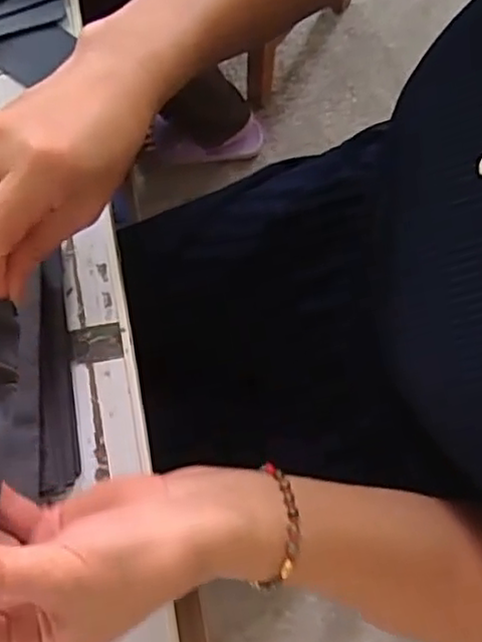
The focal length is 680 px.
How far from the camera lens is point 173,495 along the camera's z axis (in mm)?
318

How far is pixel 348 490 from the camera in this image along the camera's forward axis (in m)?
0.387

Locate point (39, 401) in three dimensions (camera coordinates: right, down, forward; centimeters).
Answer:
(-11.7, 4.7, 38.6)

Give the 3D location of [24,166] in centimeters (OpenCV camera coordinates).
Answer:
(-8.9, -6.3, 27.6)

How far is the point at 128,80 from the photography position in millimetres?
321

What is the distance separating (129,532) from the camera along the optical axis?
294 mm

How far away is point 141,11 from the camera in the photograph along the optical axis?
13.94 inches

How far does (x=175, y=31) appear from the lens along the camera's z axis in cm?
34.9

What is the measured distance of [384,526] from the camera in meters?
0.364

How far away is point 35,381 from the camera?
38.4 cm

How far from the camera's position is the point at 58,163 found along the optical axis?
0.931 ft

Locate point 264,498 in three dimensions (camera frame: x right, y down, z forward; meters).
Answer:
(0.011, 0.088, 0.334)
